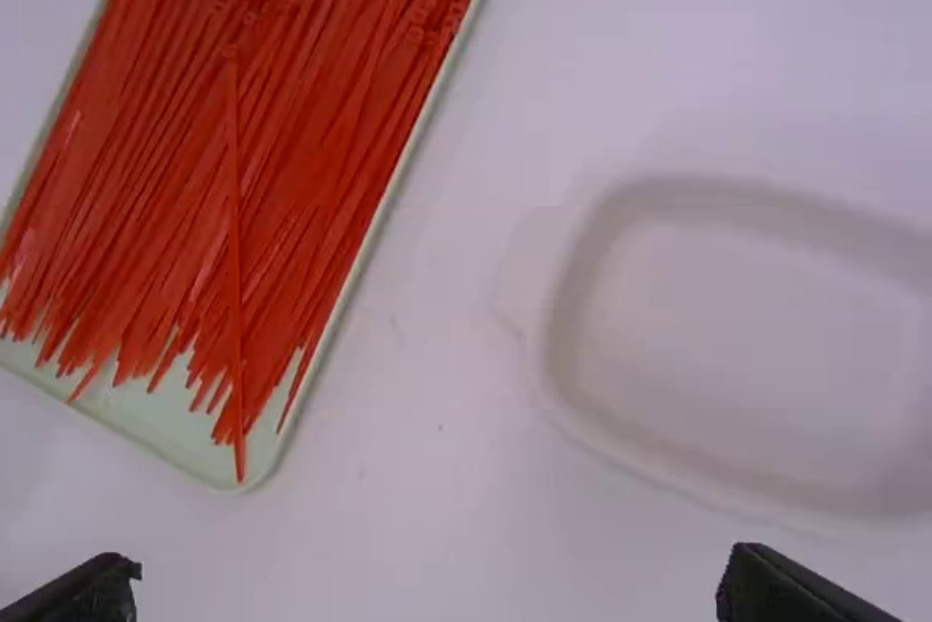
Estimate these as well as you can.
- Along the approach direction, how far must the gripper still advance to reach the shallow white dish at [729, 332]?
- 21.1 cm
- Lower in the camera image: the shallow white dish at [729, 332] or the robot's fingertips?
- the robot's fingertips
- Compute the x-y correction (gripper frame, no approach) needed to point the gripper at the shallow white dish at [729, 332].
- right: 14.8 cm, down: 5.0 cm
